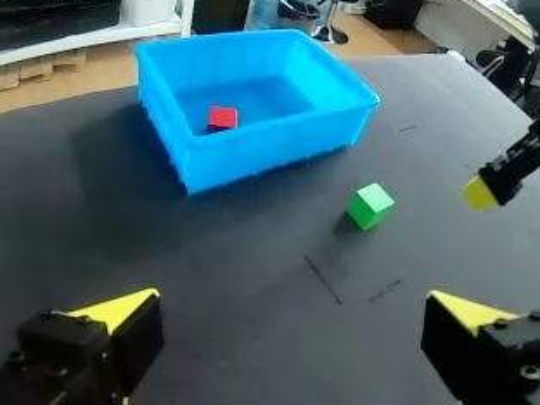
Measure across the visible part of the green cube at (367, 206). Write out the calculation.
True size ≈ 4.2 cm
Edge pixels: (354, 221), (384, 190)
Apparent size = √((384 − 354)² + (221 − 190)²) = 43 px
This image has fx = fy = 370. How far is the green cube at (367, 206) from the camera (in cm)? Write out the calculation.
Distance from the camera = focal length × true size / apparent size = 370 × 4.2 / 43 = 36.1 cm
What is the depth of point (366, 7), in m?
2.81
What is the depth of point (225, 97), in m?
0.43
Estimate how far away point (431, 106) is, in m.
0.58
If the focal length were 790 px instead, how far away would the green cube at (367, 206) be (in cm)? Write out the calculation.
Distance from the camera = focal length × true size / apparent size = 790 × 4.2 / 43 = 77.2 cm
